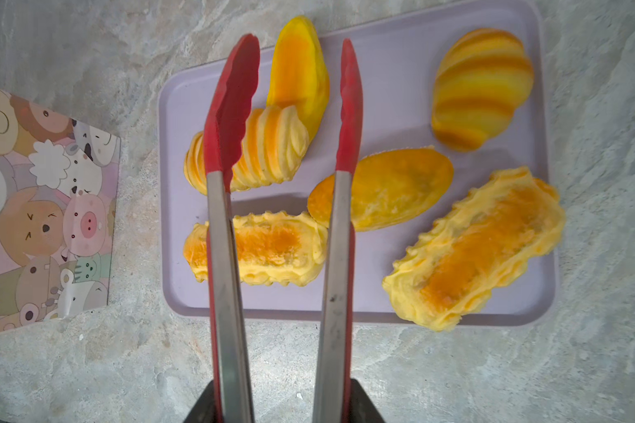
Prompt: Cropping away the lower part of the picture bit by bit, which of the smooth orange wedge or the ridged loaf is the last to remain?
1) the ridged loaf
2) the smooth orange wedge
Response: 2)

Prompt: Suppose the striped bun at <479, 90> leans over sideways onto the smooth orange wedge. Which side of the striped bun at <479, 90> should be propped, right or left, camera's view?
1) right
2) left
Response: 2)

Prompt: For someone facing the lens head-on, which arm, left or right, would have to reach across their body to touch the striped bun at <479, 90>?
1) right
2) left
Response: 1)

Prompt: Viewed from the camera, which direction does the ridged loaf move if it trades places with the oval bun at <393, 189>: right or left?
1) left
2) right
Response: 2)

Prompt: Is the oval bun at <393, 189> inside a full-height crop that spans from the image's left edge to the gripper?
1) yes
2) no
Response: 2)

